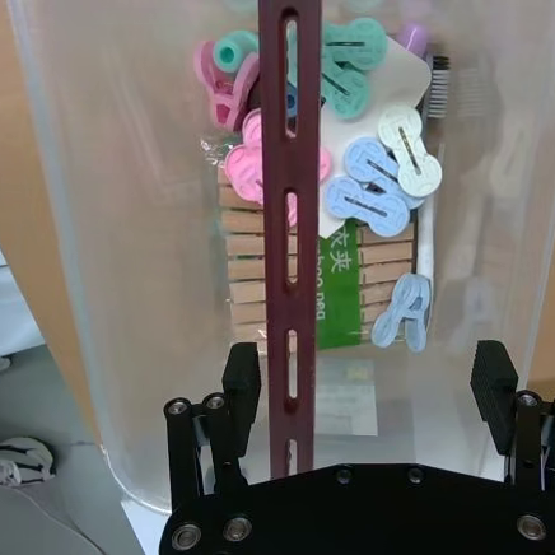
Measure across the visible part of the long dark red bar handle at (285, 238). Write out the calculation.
Real span ≈ 1.8 cm
Edge pixels: (265, 239), (316, 238)
Span in pixels = sqrt((316 - 265)^2 + (239 - 238)^2) = 51 px
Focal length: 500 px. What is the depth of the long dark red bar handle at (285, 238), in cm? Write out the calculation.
Distance from the camera = focal length * real span / span in pixels = 500 * 1.8 / 51 = 17.6 cm
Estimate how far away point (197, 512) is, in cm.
11.4
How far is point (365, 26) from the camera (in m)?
0.264
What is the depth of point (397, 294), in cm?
34.4
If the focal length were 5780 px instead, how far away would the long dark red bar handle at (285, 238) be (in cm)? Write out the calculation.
Distance from the camera = focal length * real span / span in pixels = 5780 * 1.8 / 51 = 204.0 cm
